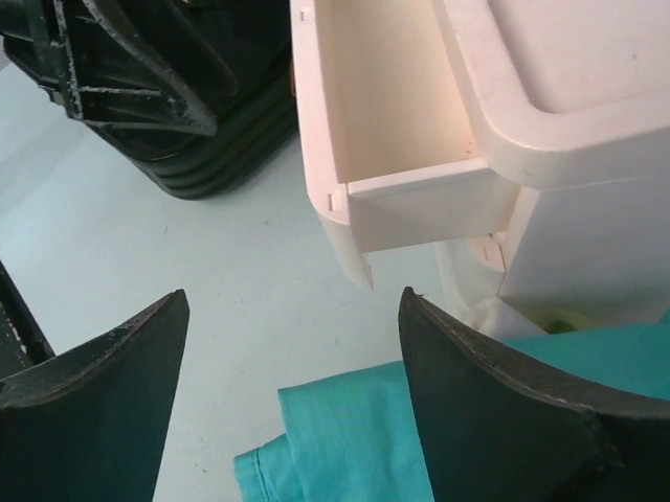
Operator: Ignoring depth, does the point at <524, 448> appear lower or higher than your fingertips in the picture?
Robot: Lower.
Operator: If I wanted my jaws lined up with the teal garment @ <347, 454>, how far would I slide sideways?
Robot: Right by 24 millimetres.
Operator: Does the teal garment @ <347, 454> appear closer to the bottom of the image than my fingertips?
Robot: Yes.
